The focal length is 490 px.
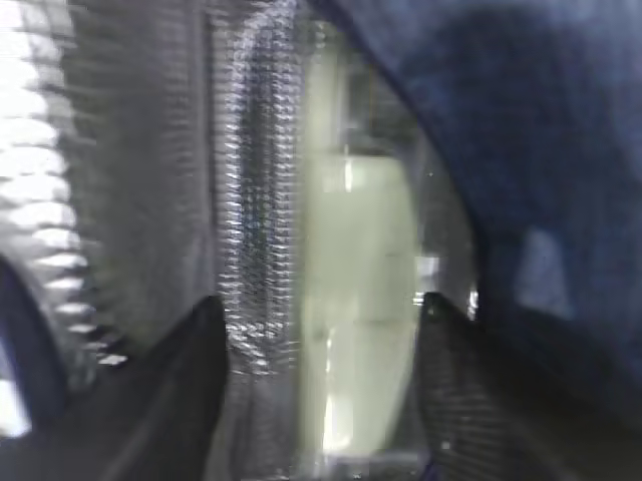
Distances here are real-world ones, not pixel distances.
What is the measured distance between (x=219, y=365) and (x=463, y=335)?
0.053 metres

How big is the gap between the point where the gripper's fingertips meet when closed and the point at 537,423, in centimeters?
6.1

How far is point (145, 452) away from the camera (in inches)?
2.62

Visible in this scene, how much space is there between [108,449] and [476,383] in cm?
5.5

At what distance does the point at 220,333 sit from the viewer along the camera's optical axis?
11.0cm

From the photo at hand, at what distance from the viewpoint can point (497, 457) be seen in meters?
0.071

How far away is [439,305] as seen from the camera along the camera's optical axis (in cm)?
10.8

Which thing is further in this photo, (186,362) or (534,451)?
(186,362)

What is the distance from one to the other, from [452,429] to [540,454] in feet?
0.110

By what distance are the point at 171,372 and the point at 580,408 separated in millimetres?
64

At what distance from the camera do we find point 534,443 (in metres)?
0.063

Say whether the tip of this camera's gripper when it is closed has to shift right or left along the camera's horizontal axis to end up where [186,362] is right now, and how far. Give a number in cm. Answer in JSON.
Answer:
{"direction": "left", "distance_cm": 2.3}

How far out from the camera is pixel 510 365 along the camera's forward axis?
85mm

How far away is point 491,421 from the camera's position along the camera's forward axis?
0.240ft

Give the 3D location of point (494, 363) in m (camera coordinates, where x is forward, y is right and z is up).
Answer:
(0.085, 0.029, -0.024)

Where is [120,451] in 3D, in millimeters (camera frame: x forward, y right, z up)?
(61, -25, -28)

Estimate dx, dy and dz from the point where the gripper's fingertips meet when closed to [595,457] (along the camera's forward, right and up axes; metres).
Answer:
(-0.062, 0.034, -0.003)

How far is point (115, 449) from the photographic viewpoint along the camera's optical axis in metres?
0.062

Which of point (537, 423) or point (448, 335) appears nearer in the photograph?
point (537, 423)

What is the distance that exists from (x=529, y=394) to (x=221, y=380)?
0.216 feet

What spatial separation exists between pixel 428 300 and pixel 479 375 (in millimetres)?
31

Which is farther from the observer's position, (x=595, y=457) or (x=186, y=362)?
(x=186, y=362)

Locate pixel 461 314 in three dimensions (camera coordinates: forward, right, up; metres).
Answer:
(0.105, 0.030, -0.020)

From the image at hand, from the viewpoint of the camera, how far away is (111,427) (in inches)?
2.64
